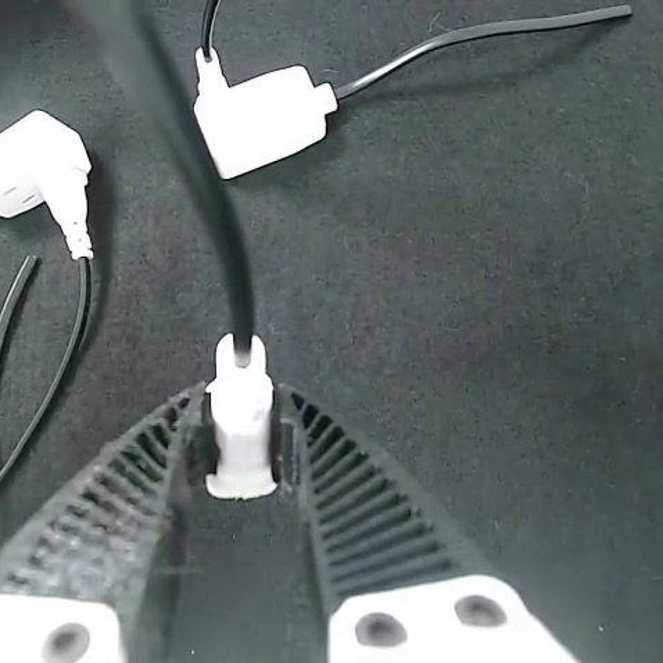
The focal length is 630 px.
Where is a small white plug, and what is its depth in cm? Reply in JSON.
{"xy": [242, 441], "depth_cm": 13.0}
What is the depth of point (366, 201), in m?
0.256
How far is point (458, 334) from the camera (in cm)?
23.7
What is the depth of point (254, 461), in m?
0.132
